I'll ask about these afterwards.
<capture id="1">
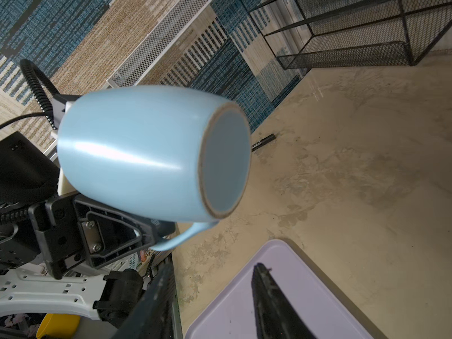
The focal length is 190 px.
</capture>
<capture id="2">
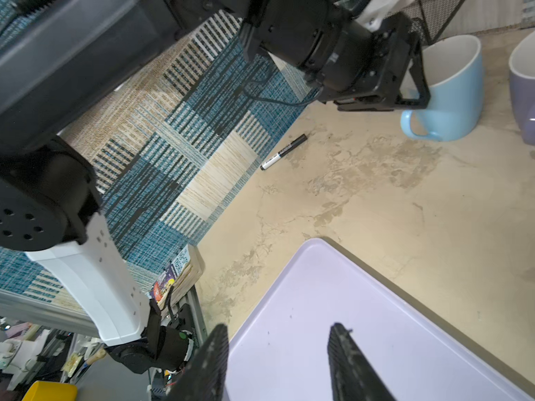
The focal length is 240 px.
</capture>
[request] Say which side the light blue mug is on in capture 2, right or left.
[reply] Right
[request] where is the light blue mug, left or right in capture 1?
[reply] Left
